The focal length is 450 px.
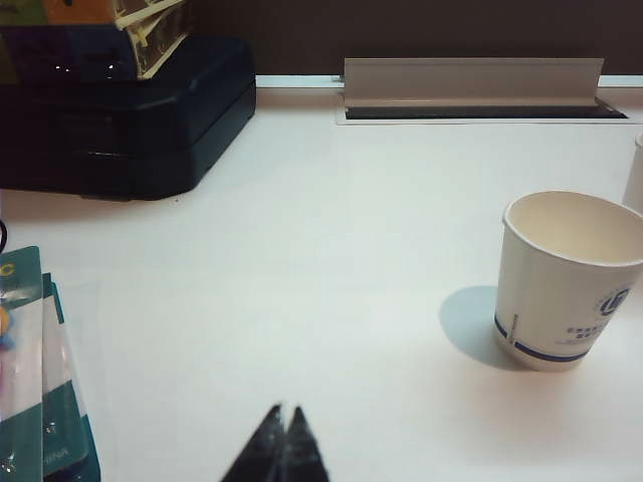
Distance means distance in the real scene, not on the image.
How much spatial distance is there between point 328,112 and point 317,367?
437mm

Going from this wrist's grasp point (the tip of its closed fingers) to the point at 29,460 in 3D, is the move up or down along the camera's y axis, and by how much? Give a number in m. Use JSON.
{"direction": "down", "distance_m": 0.055}

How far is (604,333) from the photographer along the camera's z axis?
0.291 meters

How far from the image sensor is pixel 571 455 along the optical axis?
0.224 metres

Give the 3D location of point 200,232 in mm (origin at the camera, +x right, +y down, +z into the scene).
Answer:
(-109, -8, 384)

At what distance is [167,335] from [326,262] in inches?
4.91

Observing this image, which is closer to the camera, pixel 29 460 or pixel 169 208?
pixel 29 460

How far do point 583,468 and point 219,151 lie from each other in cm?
42.2

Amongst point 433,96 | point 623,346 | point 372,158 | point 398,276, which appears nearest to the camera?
point 623,346

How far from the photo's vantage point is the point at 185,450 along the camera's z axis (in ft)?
0.742

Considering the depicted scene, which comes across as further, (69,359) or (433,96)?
(433,96)

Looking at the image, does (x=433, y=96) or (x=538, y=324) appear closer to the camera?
(x=538, y=324)

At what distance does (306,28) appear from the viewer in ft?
2.146

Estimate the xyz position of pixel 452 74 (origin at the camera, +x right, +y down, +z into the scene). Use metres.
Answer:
(0.176, -0.241, 0.658)

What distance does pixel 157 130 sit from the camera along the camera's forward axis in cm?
39.3

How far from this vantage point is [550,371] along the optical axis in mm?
265

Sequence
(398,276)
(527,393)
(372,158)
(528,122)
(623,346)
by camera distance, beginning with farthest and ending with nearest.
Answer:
(528,122) → (372,158) → (398,276) → (623,346) → (527,393)

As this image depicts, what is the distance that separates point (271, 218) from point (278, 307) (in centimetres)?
11.5

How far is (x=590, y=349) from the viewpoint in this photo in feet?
0.917

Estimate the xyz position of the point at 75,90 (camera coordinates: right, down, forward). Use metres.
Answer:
(-0.222, -0.132, 0.400)

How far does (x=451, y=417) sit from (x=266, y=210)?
24.3 centimetres

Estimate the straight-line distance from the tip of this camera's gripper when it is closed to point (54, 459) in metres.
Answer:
0.170

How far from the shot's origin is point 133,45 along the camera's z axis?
402mm

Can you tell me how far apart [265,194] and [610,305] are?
0.302 meters

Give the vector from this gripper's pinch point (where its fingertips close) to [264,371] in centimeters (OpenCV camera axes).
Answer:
(-2.9, 3.7, 17.1)

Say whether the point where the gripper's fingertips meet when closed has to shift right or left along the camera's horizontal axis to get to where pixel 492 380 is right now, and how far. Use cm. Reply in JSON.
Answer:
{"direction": "right", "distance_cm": 10.2}

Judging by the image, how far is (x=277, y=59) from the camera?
680mm
